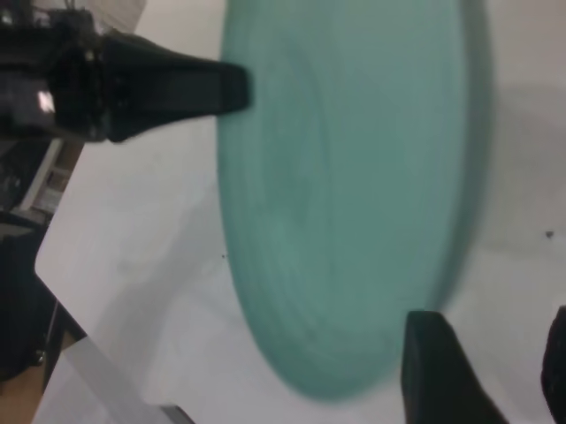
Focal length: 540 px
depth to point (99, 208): 0.724 metres.
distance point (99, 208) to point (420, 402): 0.687 metres.
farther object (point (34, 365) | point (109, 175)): Point (34, 365).
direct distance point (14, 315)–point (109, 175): 1.539 metres.
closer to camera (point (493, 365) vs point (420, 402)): Point (420, 402).
